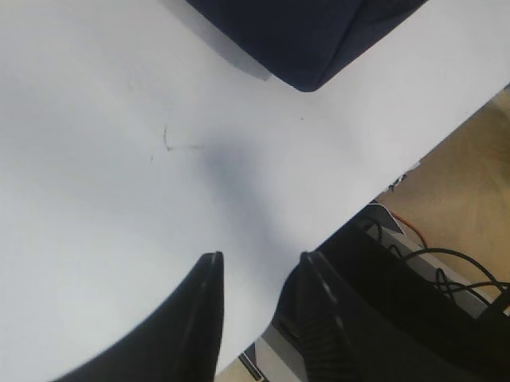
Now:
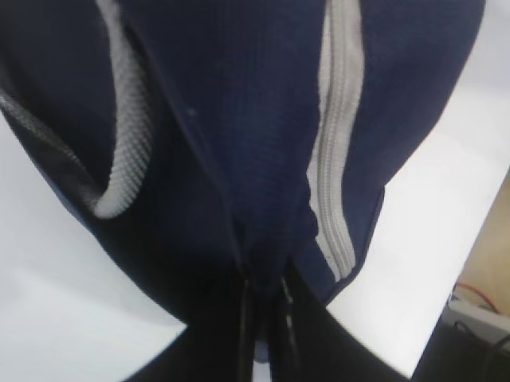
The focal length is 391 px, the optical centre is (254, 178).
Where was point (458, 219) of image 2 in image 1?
[430, 128]
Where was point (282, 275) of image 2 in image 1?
on the gripper
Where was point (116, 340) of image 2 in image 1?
[113, 124]
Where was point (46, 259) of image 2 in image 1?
[67, 34]
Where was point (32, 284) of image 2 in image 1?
[50, 52]
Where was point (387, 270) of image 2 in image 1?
[354, 149]
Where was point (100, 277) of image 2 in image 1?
[111, 67]
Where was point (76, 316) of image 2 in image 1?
[83, 92]
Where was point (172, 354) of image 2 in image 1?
on the gripper
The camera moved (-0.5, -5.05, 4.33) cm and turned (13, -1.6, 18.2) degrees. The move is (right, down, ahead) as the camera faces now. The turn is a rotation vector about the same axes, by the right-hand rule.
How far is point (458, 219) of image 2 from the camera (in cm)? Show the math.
In image 1: (430, 128)
Lens distortion: small
Corrected for the turn = (430, 128) rotated by (-13, 1.6, -18.2) degrees = (429, 162)
Parallax in y = 162 - 219 = -57 px
Pixels from centre = 162 - 178 = -16 px
Depth = (focal length × move down - pixels from centre × move ahead) / parallax = (391 × (-5.05) - (-16) × 4.33) / (-57) = (-1974.55 - (-69.28)) / (-57) = -1905.27 / (-57) = 33.4 cm
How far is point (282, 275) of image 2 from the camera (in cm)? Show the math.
In image 1: it moves with the camera, so can't triangulate
Depth by eye ≈ 9.9 cm
